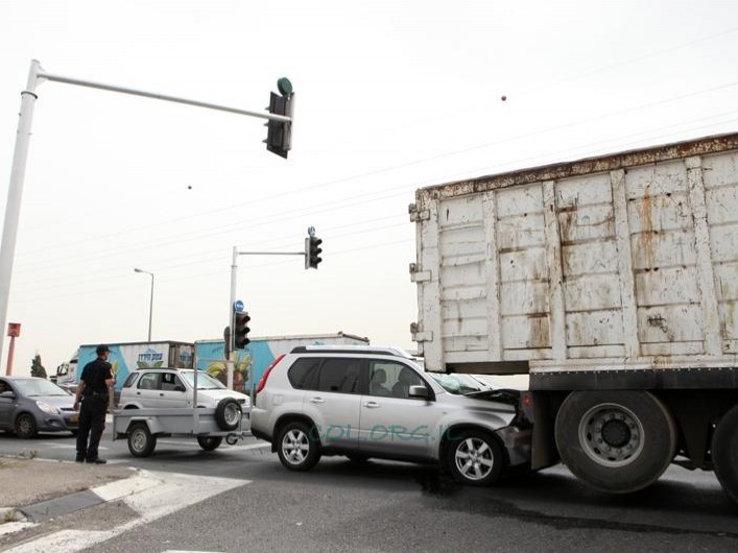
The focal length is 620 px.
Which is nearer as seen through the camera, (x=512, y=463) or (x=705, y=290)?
(x=705, y=290)

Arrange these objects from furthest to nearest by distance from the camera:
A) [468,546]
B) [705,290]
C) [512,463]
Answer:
[512,463], [705,290], [468,546]

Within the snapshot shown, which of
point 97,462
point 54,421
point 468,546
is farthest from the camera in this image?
point 54,421

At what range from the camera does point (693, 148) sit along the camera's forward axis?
626cm

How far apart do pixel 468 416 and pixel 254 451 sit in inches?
207

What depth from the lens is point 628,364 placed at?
20.4 feet

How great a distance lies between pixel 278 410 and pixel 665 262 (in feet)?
17.7

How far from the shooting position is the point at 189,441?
1327 centimetres

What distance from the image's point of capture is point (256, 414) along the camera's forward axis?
9.10m

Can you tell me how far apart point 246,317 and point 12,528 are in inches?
511

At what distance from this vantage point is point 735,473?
18.3ft

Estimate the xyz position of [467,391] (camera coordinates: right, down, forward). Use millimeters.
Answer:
(1293, 1520, 8165)

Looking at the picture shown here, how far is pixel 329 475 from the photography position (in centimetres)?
822

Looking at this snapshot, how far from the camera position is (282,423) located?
887 centimetres

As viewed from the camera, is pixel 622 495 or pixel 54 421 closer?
pixel 622 495

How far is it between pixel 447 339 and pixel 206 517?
3.27m

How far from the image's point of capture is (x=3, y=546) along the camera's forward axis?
4.81 meters

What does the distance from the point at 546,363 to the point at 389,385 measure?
92.6 inches

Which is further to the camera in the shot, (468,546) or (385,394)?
(385,394)

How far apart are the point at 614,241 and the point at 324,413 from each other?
4370mm

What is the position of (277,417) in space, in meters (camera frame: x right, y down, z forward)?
(-1.31, 2.01, 8.81)

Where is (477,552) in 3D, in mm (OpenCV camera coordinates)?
(810, 2059, 4622)

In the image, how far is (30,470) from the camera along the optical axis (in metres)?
7.56
